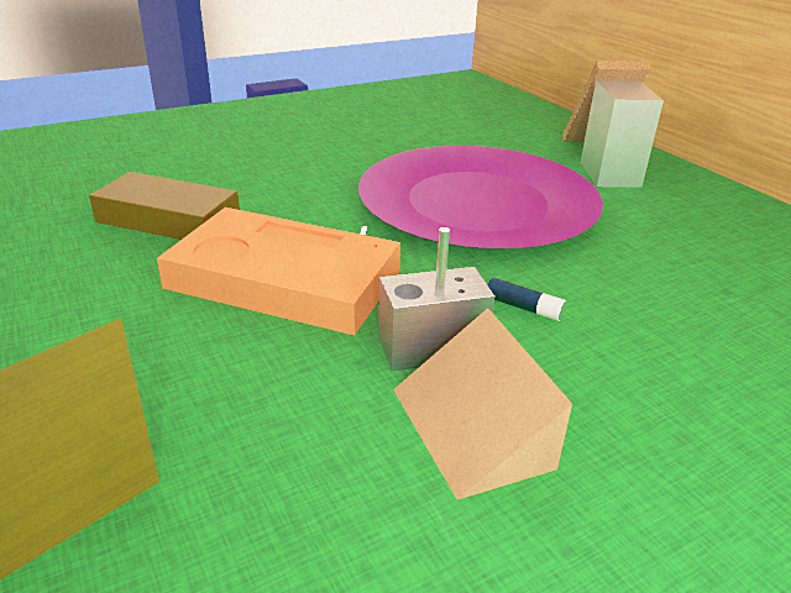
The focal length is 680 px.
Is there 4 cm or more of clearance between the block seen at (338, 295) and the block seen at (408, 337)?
No

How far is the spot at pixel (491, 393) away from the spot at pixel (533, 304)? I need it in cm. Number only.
15

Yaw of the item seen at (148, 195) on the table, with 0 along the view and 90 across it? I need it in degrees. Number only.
73

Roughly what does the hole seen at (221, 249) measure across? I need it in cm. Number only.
5

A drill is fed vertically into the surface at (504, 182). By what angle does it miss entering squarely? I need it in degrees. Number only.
1

